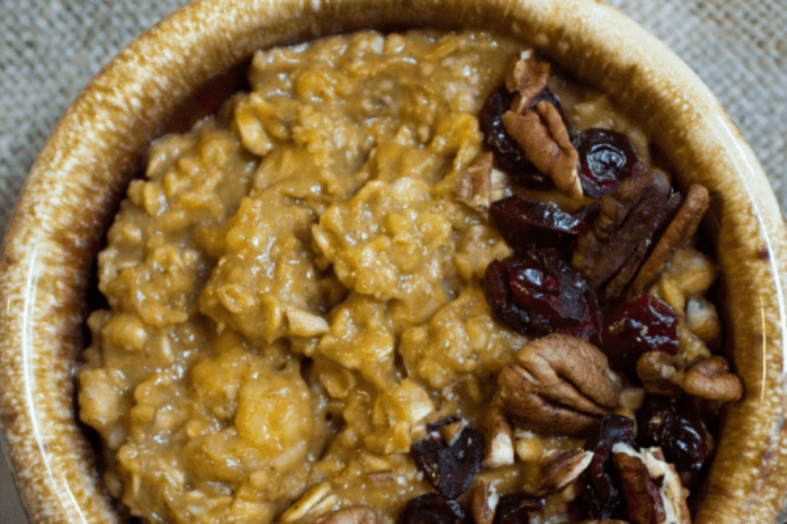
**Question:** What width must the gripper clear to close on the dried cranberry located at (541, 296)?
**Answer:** 0.013 m

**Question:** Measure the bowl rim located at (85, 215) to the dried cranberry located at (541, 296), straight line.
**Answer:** 0.077 m

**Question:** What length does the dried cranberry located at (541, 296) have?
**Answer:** 0.019 m

